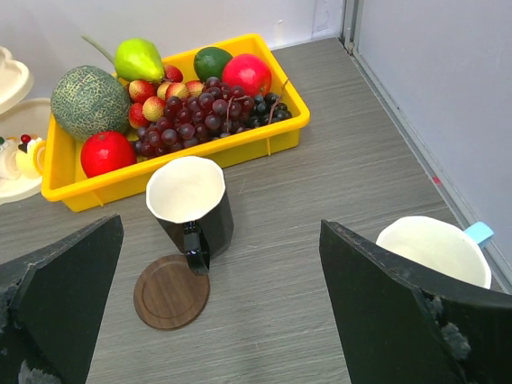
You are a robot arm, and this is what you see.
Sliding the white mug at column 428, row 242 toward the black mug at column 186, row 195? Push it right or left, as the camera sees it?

left

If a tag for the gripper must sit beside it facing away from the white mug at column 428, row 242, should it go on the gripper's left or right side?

left

